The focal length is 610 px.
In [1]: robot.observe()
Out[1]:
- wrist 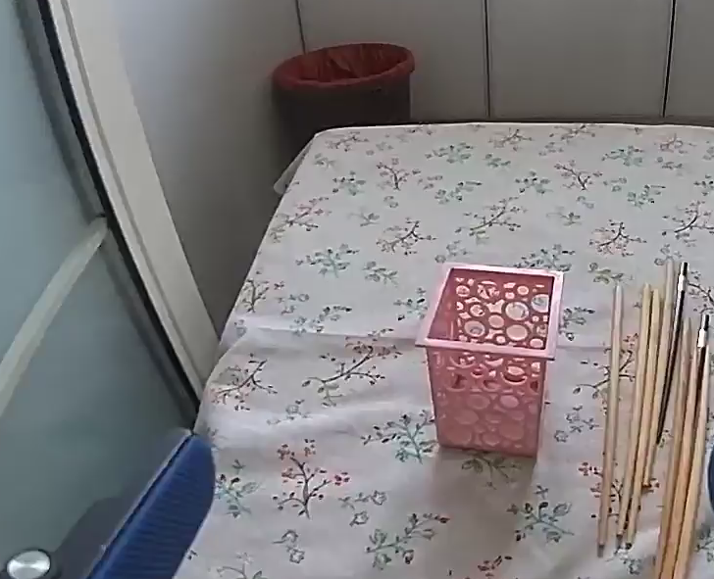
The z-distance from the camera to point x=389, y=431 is 0.41 m.
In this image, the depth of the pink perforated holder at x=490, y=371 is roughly 0.33 m.
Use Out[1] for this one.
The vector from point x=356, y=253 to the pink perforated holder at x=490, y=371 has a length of 0.26 m.
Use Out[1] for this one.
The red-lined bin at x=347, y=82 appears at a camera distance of 0.98 m.
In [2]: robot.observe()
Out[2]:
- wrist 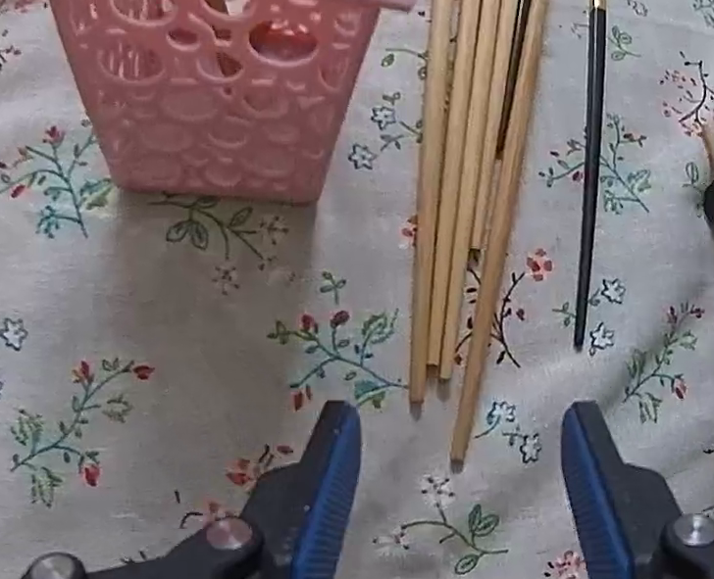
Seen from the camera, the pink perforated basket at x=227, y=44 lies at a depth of 0.12 m.
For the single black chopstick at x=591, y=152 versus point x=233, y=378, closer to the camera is point x=233, y=378.
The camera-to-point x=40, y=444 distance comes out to 0.16 m.
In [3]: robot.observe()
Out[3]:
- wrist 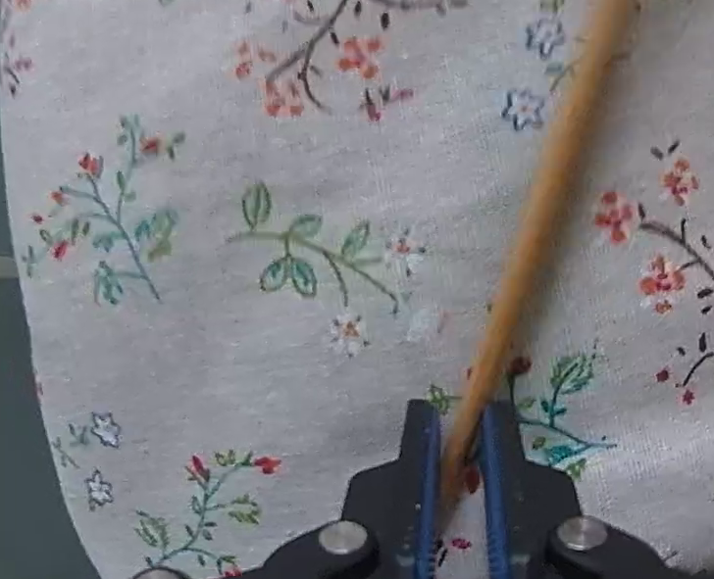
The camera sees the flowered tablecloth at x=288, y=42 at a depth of 0.14 m.
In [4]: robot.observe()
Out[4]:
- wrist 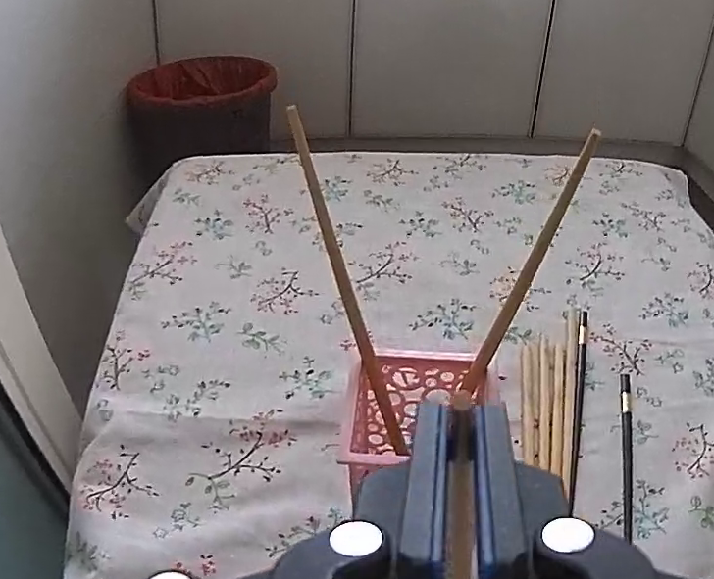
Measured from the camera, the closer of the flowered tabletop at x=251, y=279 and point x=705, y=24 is the flowered tabletop at x=251, y=279.
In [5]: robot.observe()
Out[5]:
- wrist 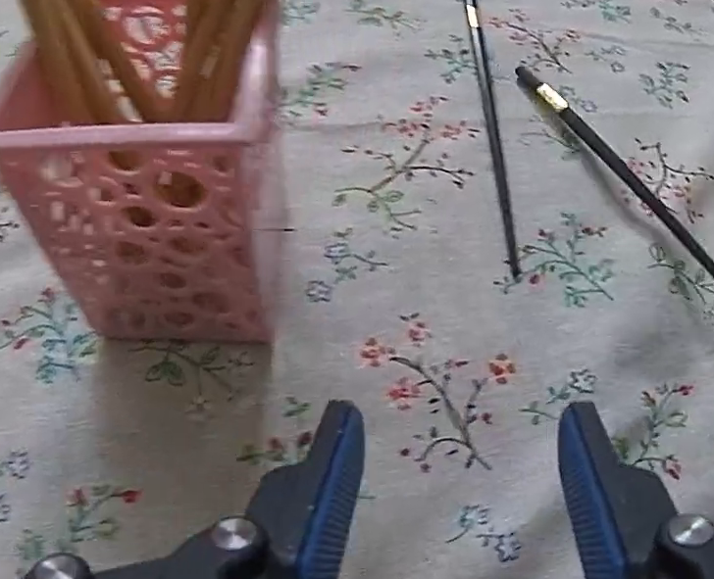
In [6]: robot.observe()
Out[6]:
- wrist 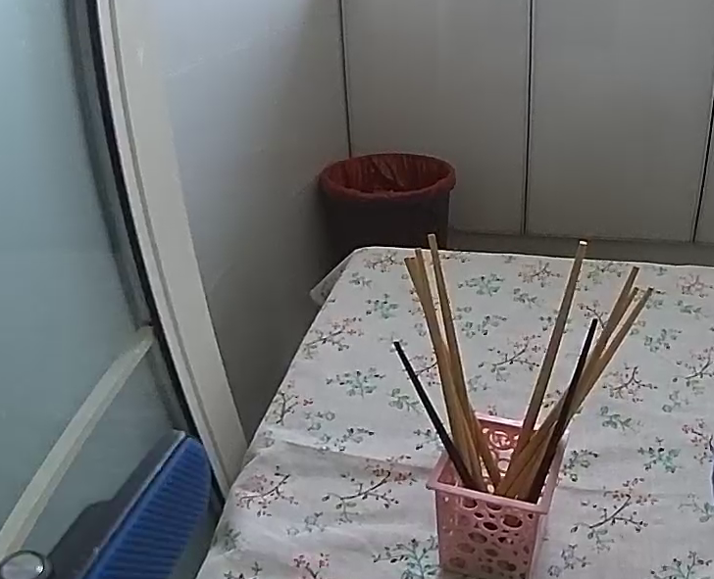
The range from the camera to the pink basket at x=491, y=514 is 0.35 m.
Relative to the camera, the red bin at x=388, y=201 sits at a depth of 1.04 m.
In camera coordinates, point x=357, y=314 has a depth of 0.69 m.
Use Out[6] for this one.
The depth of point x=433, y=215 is 1.09 m.
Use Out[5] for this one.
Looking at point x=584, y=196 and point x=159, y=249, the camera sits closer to point x=159, y=249.
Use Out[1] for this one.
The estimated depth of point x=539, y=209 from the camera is 0.58 m.
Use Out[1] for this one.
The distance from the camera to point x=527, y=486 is 0.36 m.
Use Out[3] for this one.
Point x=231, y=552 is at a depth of 0.14 m.
